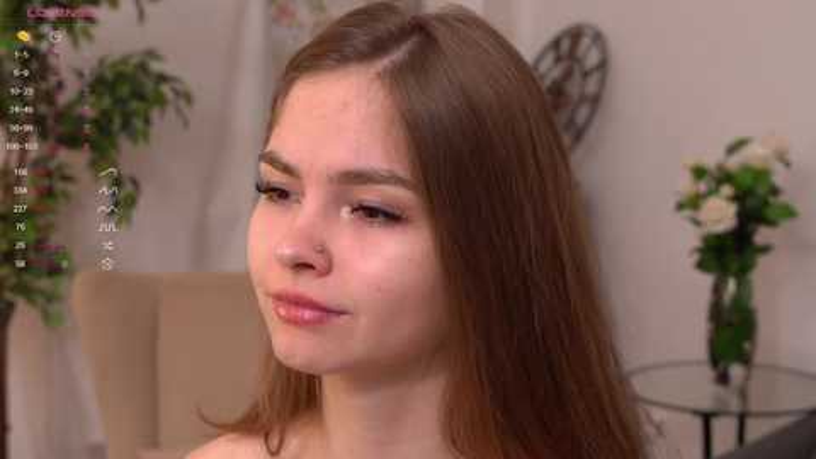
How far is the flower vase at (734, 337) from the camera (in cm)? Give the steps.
Edges: (726, 275), (726, 385)
Actual size ≈ 23.2 cm
Size in pixels = 385 - 275 = 110 px
Focal length ≈ 910 px
Depth = focal length × actual size / size in pixels = 910 × 23.2 / 110 = 191.9 cm
